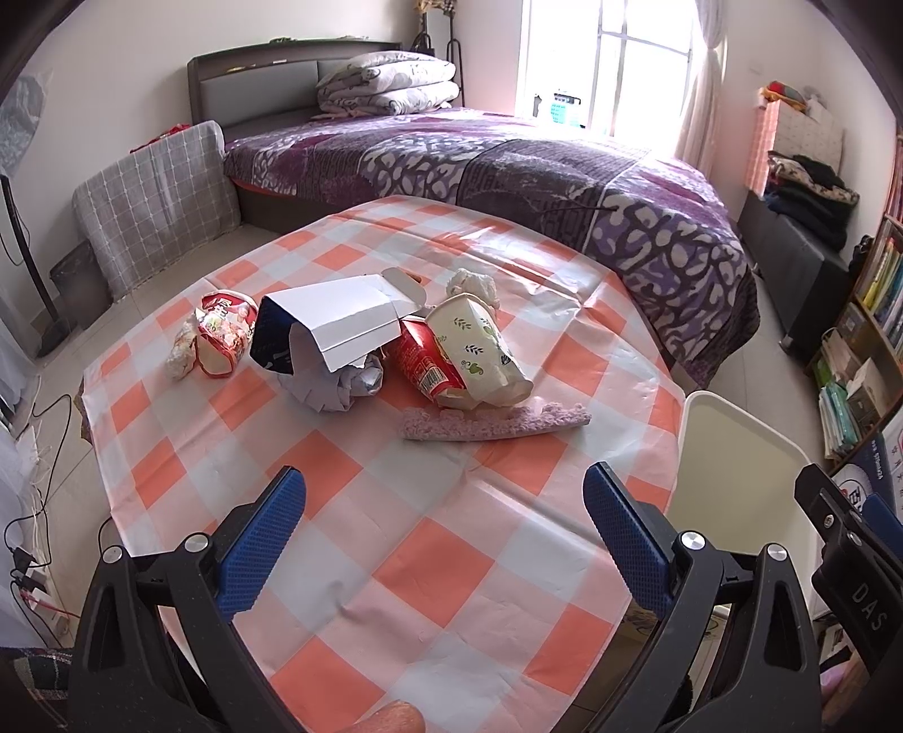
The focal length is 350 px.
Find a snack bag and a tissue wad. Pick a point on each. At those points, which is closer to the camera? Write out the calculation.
Snack bag: at (223, 333), depth ~ 28.2 cm
Tissue wad: at (471, 285), depth ~ 34.6 cm
Comparison: 28.2 < 34.6
Closer: snack bag
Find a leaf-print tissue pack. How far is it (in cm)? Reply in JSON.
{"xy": [480, 350], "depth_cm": 24.7}
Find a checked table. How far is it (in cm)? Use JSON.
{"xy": [441, 564], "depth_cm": 19.5}
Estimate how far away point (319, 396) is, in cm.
25.2
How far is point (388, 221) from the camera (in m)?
0.508
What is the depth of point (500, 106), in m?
2.093
